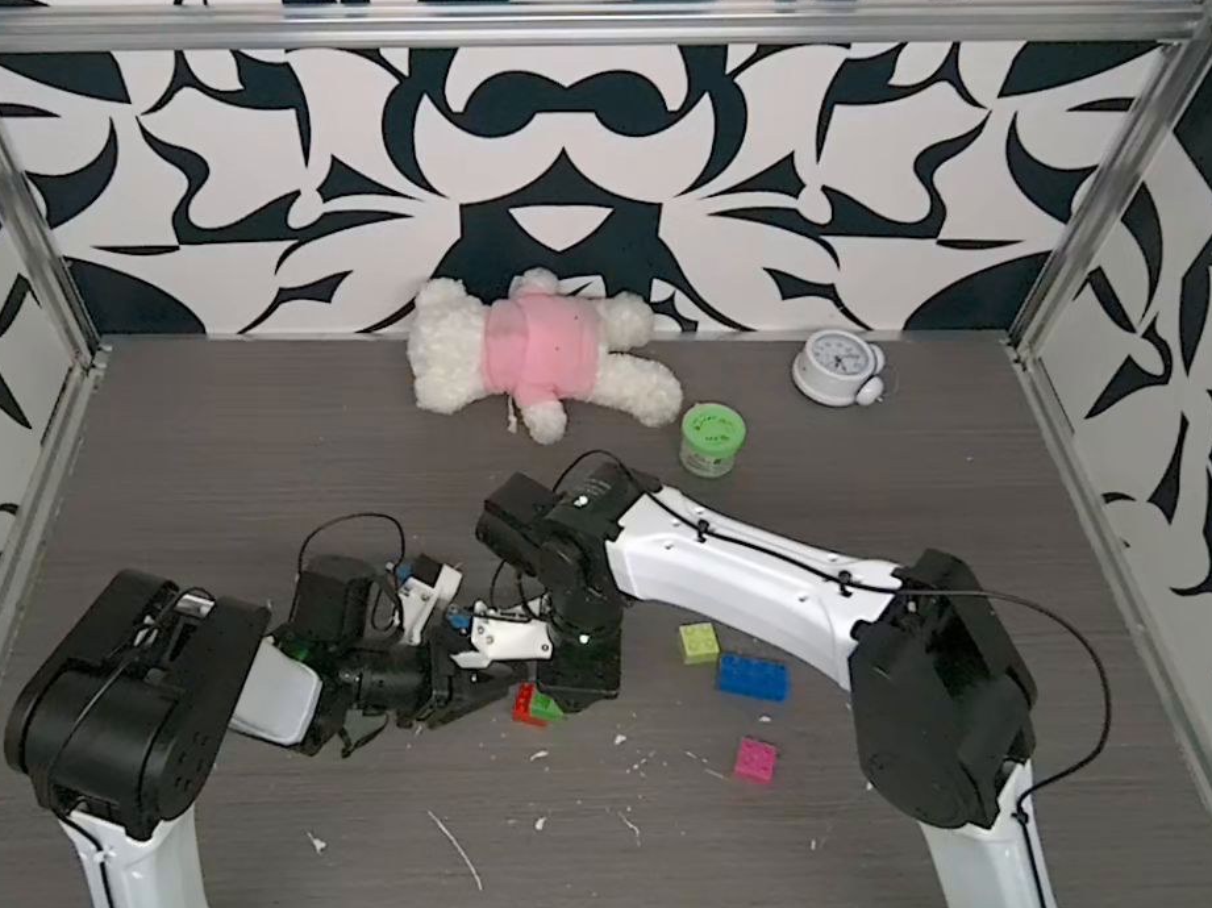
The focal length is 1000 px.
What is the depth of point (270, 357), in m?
1.239
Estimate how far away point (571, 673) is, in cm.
79.1
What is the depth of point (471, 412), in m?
1.135
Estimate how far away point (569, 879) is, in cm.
83.9
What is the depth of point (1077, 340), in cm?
122.9
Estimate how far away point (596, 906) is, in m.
0.820
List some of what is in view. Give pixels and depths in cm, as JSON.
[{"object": "white teddy bear pink shirt", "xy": [550, 350], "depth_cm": 109.7}, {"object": "white alarm clock", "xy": [836, 365], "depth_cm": 116.1}, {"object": "yellow-green lego brick", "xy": [698, 648], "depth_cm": 95.6}, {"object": "green lidded jar", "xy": [711, 433], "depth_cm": 108.2}, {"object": "aluminium frame rail", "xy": [602, 13], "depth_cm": 94.8}, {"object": "pink lego brick", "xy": [756, 762], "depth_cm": 87.9}]
